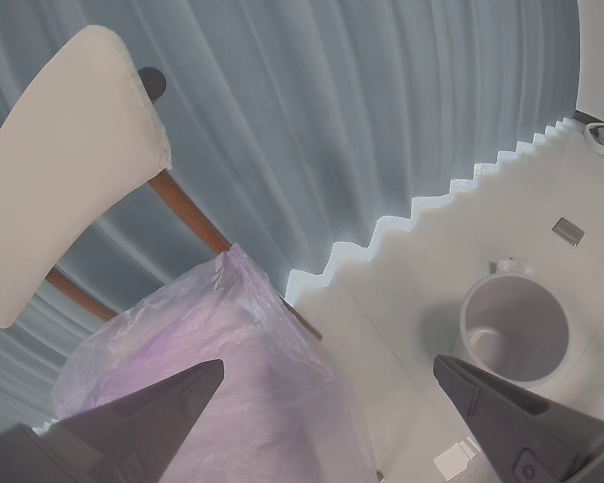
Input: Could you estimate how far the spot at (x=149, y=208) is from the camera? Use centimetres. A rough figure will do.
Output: 51
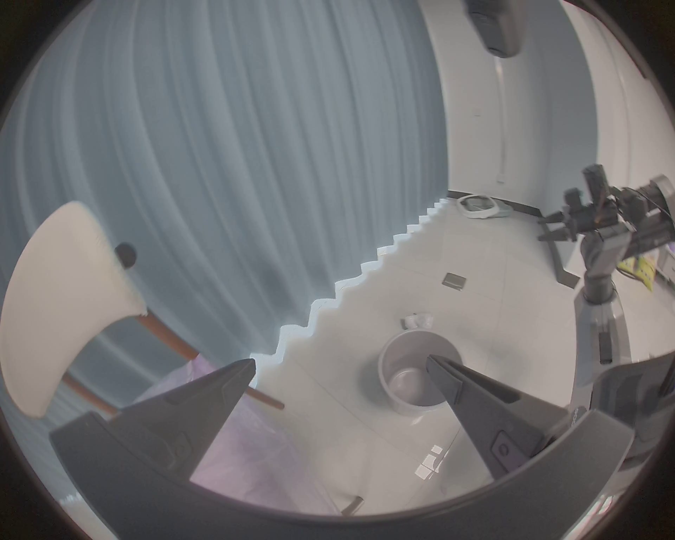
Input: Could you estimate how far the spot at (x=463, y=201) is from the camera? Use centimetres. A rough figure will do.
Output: 167
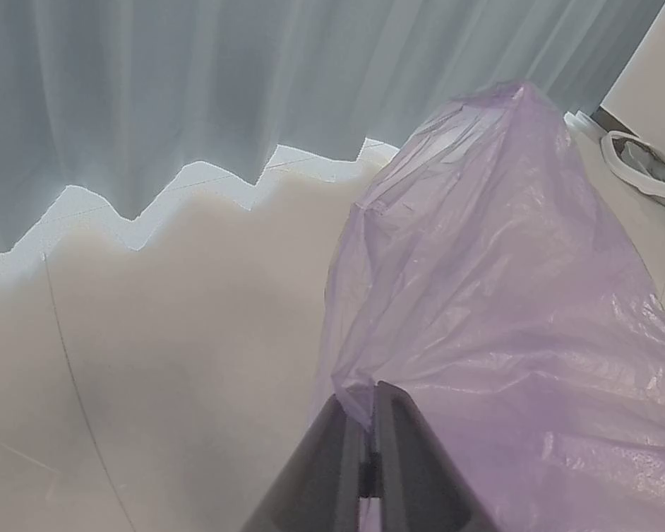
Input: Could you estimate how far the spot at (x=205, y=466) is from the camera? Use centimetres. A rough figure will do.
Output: 40
